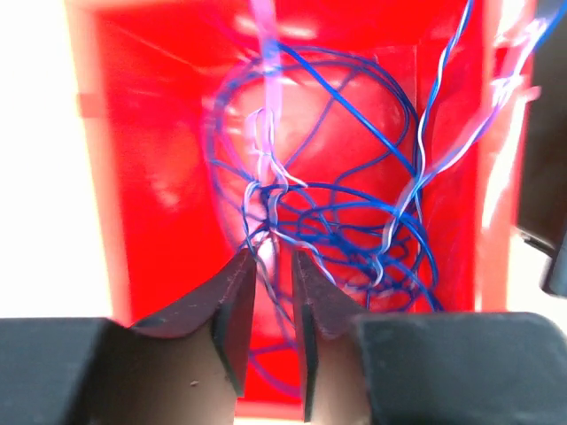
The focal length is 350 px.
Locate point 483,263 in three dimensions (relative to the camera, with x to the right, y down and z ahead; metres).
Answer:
(0.052, 0.012, 0.090)

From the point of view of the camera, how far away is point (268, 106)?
0.527ft

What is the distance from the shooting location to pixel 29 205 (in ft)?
0.667

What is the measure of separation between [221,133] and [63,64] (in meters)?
0.098

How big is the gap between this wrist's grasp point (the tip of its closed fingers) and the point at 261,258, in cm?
2.9

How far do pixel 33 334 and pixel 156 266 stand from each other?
0.097 m

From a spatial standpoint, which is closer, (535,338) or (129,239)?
(535,338)

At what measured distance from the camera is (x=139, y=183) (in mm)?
125

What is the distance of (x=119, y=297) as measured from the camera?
0.121 metres

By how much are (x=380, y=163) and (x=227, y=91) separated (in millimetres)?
79

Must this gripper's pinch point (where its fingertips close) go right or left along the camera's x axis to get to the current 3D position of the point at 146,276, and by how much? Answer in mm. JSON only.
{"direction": "left", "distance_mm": 46}

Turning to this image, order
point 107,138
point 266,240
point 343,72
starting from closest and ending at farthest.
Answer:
point 107,138 → point 343,72 → point 266,240

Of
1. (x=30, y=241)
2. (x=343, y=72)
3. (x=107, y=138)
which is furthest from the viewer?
(x=30, y=241)

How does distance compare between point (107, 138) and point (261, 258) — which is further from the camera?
point (261, 258)

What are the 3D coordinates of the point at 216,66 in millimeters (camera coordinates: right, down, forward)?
(-32, -70, 161)

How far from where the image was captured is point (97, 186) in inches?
4.43

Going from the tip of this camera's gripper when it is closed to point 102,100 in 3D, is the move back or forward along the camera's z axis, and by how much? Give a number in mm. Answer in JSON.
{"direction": "back", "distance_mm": 41}

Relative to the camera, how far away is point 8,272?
21.5cm

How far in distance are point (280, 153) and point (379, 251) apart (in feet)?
0.216

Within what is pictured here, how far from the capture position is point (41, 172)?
0.197 meters

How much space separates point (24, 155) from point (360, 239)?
194 mm

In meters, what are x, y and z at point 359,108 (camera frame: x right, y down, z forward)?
(0.033, -0.049, 0.154)

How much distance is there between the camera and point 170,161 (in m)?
0.140

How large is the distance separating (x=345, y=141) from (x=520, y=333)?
0.432ft

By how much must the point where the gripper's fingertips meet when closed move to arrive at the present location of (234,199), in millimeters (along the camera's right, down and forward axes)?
(-20, -25, 21)

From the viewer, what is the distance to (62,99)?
0.186 m

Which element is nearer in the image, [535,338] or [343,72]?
[535,338]
